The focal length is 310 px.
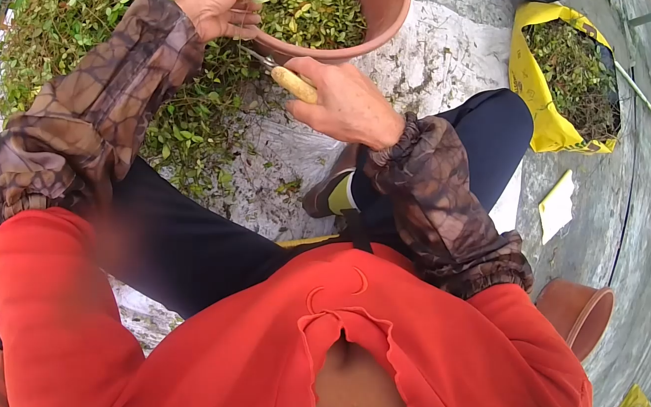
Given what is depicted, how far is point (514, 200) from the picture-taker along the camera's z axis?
779 millimetres

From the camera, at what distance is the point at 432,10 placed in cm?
65.8

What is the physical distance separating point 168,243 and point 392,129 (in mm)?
280

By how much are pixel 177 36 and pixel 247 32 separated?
0.500 ft

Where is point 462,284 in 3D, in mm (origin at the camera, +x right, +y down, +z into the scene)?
(145, 87, 290)

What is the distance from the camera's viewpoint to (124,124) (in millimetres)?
205

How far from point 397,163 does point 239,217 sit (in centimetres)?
46.9

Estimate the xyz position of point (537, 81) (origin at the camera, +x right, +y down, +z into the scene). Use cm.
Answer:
(53.7, -27.6, 57.5)

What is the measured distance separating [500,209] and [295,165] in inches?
22.98

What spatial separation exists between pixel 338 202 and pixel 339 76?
0.304m

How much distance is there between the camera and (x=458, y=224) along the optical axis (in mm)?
297

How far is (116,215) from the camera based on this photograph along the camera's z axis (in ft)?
0.946

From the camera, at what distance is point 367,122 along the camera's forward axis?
0.269 m

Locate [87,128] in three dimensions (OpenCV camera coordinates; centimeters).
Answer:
(-15.9, -4.6, 15.4)

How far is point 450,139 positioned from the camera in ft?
1.009

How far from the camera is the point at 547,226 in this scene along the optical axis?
2.632 feet

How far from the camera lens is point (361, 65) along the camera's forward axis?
63.7 cm

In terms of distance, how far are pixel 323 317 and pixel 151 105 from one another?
8.99 inches
